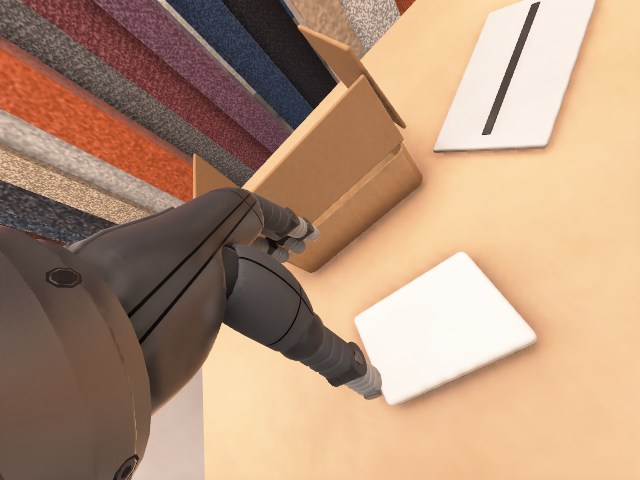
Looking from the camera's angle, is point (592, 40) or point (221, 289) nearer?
point (221, 289)

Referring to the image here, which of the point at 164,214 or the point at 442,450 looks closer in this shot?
the point at 164,214

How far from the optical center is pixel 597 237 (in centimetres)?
18.3

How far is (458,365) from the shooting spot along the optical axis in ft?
0.617

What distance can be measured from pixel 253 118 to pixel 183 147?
7.48 inches

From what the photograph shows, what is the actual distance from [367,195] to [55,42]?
611mm

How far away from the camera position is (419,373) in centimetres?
20.1

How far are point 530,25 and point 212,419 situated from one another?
597 millimetres

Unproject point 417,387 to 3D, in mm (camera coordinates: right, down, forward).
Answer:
(75, 113, 199)

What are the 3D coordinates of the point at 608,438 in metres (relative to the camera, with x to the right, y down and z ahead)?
(0.164, 0.113, 0.147)

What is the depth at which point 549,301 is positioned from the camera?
0.185 meters

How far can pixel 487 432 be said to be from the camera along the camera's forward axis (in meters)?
0.178

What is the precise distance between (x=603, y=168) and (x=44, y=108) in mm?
781

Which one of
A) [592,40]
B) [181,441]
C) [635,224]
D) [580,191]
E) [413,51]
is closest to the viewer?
[635,224]

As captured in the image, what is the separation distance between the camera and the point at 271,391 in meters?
0.304

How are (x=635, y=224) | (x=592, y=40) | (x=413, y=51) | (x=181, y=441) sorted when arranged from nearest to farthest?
1. (x=635, y=224)
2. (x=592, y=40)
3. (x=413, y=51)
4. (x=181, y=441)

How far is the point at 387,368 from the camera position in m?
0.217

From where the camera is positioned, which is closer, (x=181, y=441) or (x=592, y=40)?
(x=592, y=40)

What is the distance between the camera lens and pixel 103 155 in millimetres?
544

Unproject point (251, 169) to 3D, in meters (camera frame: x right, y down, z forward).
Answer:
(-0.191, -0.197, 0.722)

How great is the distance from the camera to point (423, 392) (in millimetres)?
200

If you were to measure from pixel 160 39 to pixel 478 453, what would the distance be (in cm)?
68.8

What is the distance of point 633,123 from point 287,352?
298mm
